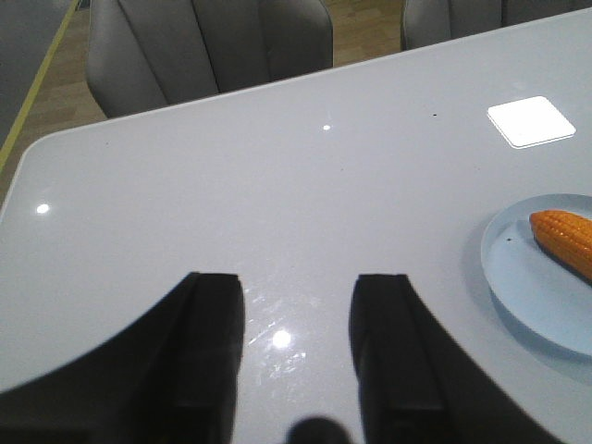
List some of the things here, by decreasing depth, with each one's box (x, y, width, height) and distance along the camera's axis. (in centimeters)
- gray chair: [86, 0, 247, 117], 95.1 cm
- orange corn cob: [530, 210, 62, 70], 44.0 cm
- light blue plate: [481, 194, 111, 161], 43.1 cm

